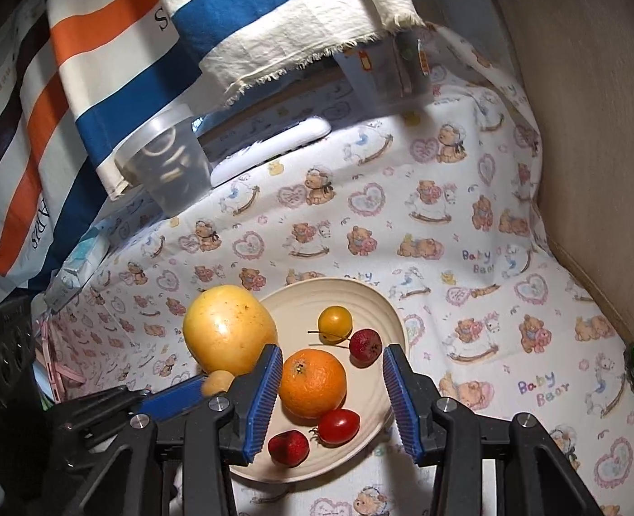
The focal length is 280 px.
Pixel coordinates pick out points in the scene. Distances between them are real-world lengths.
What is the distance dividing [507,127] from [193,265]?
1.223 feet

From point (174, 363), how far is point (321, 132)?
33.1 centimetres

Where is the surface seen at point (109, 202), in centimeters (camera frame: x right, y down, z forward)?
(-31.2, -9.0, 32.7)

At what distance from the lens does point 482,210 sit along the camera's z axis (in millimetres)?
225

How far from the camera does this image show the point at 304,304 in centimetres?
28.0

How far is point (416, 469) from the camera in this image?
4.95 inches

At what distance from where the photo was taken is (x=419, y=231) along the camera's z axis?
266 millimetres

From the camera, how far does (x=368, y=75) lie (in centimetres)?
20.8

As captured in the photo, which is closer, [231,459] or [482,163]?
[231,459]

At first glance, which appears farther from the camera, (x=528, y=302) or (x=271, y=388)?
(x=528, y=302)

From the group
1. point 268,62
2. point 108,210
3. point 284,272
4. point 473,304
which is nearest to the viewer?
point 268,62

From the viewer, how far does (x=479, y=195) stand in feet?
0.73

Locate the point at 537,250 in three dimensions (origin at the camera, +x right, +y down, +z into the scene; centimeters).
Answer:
(23.4, -1.3, 23.0)

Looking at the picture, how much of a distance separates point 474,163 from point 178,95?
13.88 inches

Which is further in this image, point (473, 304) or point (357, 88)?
point (357, 88)

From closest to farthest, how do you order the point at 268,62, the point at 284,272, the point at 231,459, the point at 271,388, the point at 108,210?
1. the point at 231,459
2. the point at 271,388
3. the point at 268,62
4. the point at 284,272
5. the point at 108,210

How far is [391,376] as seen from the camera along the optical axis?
0.326 ft

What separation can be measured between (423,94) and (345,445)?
29.4cm

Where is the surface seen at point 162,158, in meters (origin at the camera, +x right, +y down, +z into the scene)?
(-0.165, -0.109, 0.252)

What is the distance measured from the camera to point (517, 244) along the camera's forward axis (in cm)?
24.9

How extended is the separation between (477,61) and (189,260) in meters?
0.38

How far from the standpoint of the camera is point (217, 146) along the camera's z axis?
38.4cm

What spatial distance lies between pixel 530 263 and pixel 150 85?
1.612ft
